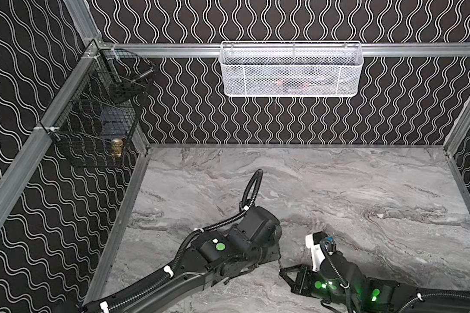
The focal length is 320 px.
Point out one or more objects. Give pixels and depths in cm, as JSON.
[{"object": "brass padlock in basket", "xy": [116, 144], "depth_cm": 82.1}]
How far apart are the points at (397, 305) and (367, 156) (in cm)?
71.3
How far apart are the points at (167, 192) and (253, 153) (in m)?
0.33
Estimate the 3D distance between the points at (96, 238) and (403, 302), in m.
0.87
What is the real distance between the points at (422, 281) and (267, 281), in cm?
43.3
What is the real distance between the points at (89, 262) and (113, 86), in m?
0.52
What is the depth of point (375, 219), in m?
1.03
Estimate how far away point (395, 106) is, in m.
1.13
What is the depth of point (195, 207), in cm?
105.8
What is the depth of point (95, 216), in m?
0.96
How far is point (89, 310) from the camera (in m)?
0.43
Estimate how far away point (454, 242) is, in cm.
97.6
